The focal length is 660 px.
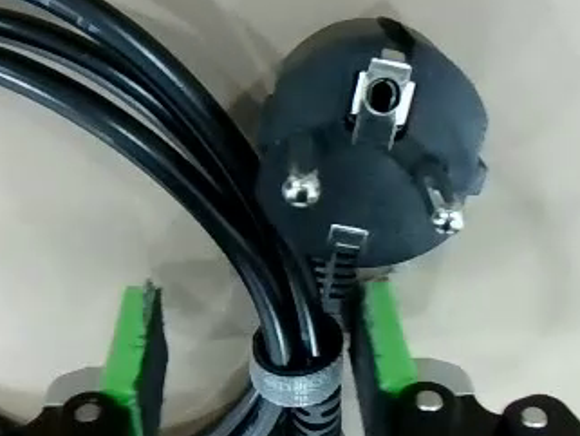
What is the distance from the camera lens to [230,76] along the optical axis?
0.123 meters

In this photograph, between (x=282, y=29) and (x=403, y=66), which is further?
(x=282, y=29)

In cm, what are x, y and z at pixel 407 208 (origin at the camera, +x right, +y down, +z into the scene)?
(1.8, -0.1, 9.8)

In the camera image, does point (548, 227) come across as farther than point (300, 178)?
Yes

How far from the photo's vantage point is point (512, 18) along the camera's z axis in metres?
0.114

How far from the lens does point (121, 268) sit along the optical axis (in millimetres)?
151

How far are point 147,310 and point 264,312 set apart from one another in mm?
25

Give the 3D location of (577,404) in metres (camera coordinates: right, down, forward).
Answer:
(0.083, 0.053, 0.171)

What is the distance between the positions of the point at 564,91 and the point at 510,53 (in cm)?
1.4

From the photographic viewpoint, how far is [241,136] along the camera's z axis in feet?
0.395

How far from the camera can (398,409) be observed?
10.9cm

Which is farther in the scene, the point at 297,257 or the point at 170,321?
the point at 170,321

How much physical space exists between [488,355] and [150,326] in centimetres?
8.6

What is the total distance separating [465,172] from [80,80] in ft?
0.231

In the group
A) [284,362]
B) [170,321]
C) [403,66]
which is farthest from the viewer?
[170,321]

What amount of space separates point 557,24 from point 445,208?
4.8 centimetres

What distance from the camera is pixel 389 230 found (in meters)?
0.101

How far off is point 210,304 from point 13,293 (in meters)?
0.052

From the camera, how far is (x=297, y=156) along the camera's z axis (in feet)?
0.310

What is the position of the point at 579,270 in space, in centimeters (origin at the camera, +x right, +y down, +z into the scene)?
(6.9, 1.3, 14.5)

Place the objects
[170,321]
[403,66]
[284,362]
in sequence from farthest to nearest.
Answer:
[170,321] → [284,362] → [403,66]

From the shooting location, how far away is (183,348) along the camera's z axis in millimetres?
165

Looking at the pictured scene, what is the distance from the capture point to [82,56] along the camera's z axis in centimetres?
11.2
